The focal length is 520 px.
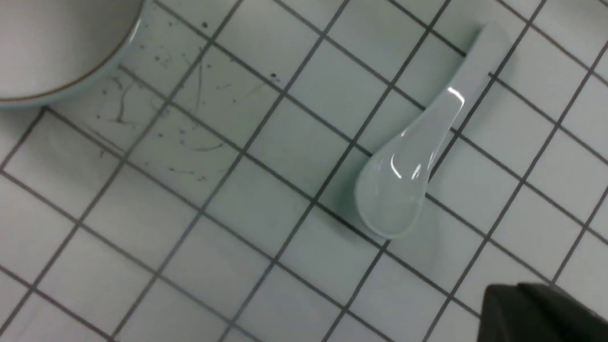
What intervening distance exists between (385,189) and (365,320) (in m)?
0.075

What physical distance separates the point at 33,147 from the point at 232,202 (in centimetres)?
10.5

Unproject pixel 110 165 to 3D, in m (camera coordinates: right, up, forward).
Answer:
(-0.102, 0.003, 0.281)

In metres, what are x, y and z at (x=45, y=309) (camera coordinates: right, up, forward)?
(-0.132, -0.071, 0.271)

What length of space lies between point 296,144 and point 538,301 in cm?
20.6

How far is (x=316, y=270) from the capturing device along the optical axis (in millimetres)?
288

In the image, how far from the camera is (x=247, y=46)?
295mm

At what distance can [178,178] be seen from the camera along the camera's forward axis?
28.4 centimetres

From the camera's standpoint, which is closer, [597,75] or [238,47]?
[238,47]

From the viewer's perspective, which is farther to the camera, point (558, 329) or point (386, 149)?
point (386, 149)

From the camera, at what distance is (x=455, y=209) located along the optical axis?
0.300 metres

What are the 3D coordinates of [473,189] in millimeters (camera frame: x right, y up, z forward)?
(101, -11, 302)

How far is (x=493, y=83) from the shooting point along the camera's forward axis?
12.16 inches

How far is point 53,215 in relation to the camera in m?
0.276

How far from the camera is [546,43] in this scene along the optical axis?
31.5 cm

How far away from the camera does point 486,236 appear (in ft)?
0.986

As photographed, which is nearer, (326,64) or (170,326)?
(170,326)

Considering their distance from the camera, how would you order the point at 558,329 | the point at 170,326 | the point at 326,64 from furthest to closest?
the point at 326,64 → the point at 170,326 → the point at 558,329

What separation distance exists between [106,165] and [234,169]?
0.218 ft

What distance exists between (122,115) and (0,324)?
0.401 feet

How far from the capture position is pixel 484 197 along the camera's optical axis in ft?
0.993

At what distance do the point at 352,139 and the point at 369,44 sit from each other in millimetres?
57

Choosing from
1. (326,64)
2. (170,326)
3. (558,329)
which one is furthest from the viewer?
(326,64)
